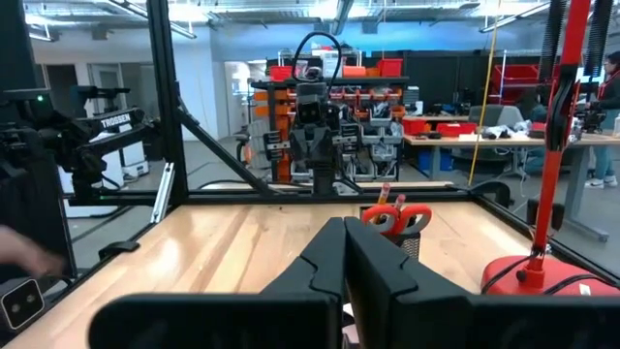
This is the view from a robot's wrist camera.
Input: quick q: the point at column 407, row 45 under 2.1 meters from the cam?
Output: No
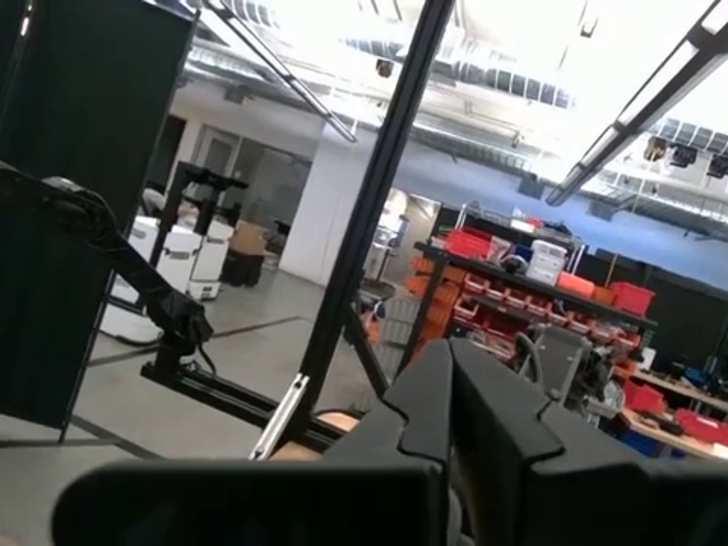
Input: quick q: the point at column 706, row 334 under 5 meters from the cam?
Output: Yes
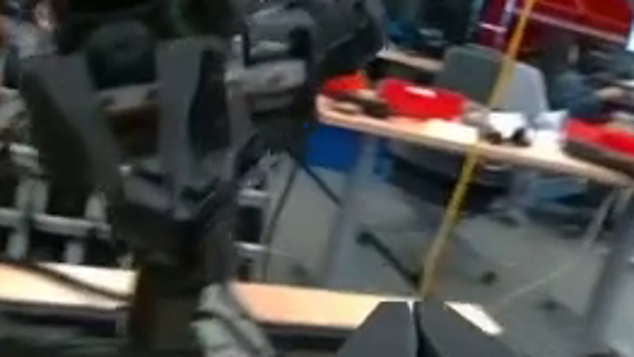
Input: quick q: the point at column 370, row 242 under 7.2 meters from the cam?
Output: Yes
